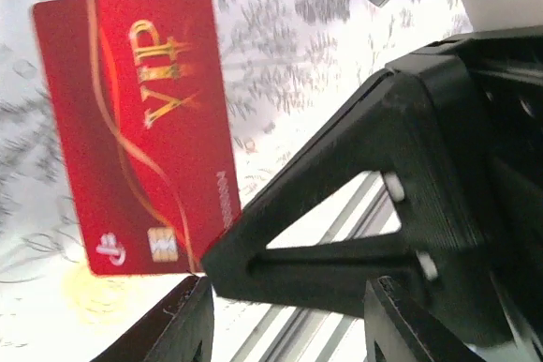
### What's the fingertip-to-target distance if the target is the red credit card at 128,40 (m)?
about 0.080m

